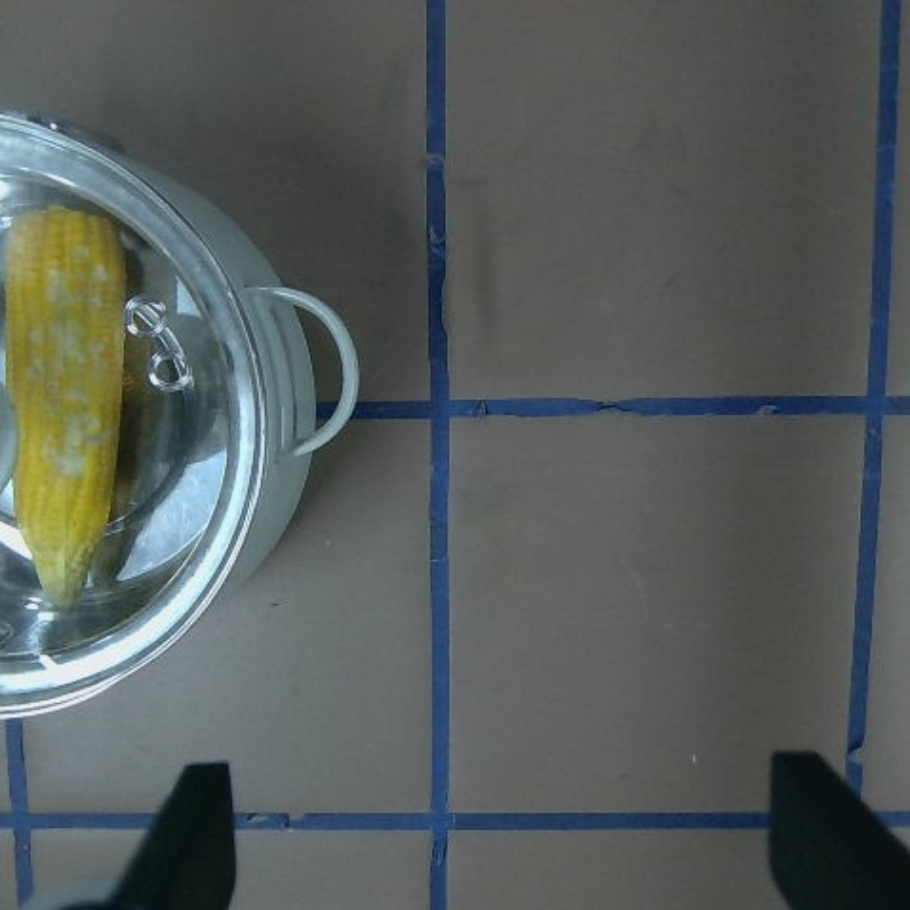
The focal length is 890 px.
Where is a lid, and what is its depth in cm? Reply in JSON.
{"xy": [198, 573], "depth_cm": 36.6}
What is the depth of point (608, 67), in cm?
45.8
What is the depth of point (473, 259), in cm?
47.2
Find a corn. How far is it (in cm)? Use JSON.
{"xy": [67, 417], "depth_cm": 39.2}
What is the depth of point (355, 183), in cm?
46.8
